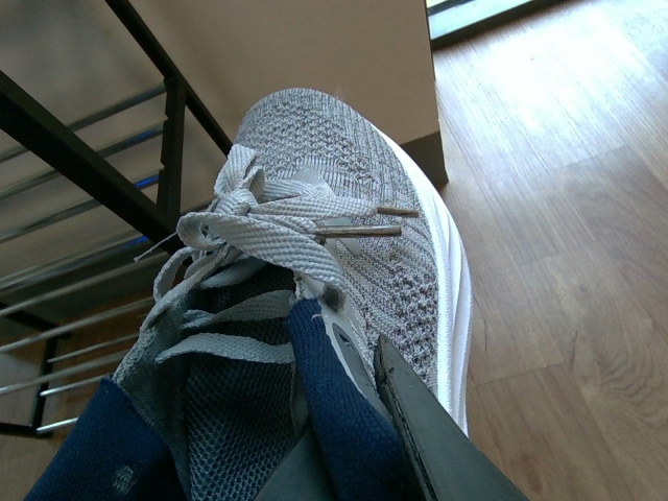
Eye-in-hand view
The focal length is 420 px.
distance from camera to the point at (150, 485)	102 mm
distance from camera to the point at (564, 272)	570 mm
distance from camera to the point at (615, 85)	697 mm
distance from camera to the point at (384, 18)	414 mm
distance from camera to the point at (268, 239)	97 mm
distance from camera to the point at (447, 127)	751 mm
